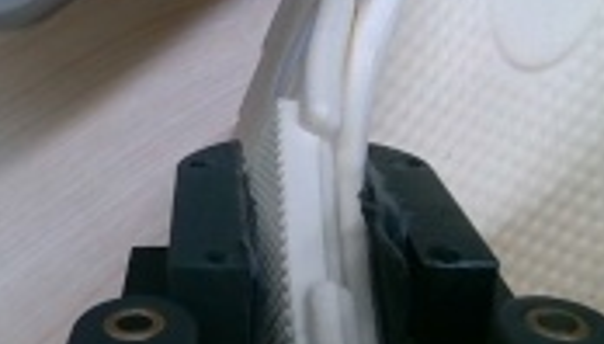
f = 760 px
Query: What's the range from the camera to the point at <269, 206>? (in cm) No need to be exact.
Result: 9 cm
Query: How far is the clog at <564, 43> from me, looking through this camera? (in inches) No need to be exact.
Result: 6 in
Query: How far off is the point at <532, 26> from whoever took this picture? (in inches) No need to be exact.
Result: 6 in
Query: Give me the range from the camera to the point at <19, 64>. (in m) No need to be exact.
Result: 0.23 m
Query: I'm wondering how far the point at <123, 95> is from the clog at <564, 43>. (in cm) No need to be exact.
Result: 13 cm
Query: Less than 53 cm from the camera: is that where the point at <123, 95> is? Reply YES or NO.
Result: YES
